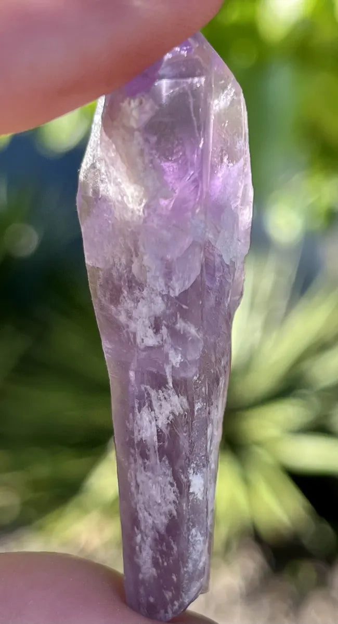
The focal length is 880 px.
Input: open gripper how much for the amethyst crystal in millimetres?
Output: 12 millimetres
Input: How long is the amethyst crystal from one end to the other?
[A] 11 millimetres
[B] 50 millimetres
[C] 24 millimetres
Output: [B]
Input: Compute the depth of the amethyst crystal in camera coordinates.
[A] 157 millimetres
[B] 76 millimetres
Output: [B]
